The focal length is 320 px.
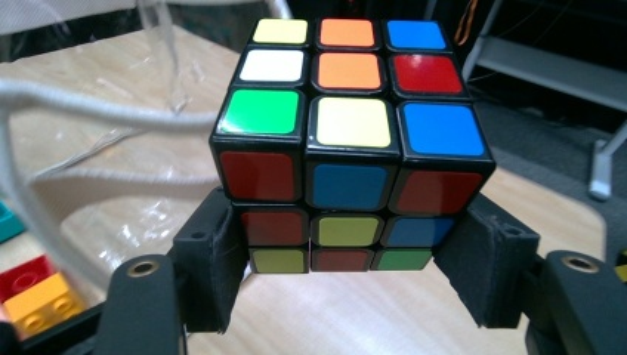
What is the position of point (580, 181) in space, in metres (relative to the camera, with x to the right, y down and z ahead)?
(1.217, 0.017, 1.454)

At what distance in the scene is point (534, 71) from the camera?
5.302 ft

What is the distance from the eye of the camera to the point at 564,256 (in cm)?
6.2

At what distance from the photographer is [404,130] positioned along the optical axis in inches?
2.54

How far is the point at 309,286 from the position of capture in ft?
0.89

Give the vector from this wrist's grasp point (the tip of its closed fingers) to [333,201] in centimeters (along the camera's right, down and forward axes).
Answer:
(-0.4, -0.1, -4.1)

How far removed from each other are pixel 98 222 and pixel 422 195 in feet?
1.05

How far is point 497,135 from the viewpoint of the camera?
167.8cm

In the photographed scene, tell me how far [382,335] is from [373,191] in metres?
0.22

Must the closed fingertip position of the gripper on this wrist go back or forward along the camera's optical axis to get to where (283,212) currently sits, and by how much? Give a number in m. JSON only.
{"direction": "back", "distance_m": 0.036}

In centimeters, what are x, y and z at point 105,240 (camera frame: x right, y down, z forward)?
(-18.4, 5.6, 28.4)

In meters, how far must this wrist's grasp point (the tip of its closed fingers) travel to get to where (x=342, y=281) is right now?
0.19

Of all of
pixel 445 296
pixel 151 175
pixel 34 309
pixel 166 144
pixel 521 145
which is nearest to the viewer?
pixel 34 309

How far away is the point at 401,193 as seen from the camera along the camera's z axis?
0.224 feet

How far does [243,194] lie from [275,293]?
21.3 cm

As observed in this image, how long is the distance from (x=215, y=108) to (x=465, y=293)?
43.4 cm

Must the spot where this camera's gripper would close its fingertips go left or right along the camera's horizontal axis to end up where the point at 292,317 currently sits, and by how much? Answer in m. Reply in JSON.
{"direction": "left", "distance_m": 0.025}

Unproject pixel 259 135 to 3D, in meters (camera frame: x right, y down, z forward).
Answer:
(-0.010, -0.008, 0.061)

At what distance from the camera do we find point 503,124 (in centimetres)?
175.8

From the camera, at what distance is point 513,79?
184.9 centimetres

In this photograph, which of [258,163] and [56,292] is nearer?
[258,163]

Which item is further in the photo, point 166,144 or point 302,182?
point 166,144

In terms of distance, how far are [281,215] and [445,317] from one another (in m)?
0.24

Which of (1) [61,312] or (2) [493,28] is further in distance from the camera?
(2) [493,28]

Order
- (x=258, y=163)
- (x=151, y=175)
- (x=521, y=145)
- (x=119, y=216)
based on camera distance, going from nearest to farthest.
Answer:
(x=258, y=163) → (x=119, y=216) → (x=151, y=175) → (x=521, y=145)

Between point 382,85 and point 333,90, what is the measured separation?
11 millimetres

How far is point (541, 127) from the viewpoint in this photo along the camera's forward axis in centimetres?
177.3
